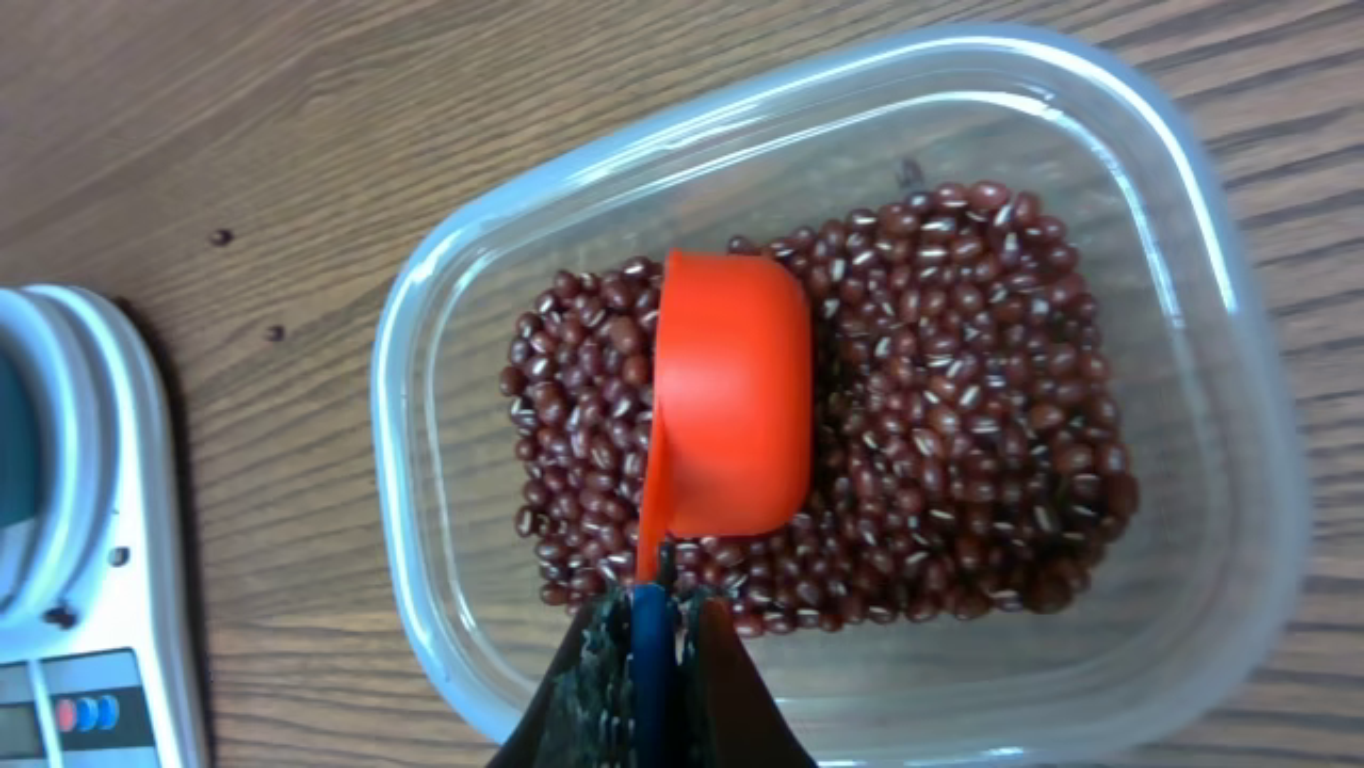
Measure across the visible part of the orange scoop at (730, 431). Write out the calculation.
True span ≈ 5.8 cm
Edges: (721, 535), (746, 256)
Apparent span = √((746 - 721)² + (535 - 256)²) = 280 px
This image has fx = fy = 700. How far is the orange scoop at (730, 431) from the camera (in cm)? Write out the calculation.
Depth = focal length · true span / apparent span = 700 · 5.8 / 280 = 14.5 cm
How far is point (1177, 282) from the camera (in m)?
0.16
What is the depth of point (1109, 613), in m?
0.16
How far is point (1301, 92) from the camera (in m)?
0.15
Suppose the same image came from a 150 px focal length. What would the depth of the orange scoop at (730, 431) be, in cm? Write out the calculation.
Depth = focal length · true span / apparent span = 150 · 5.8 / 280 = 3.1 cm
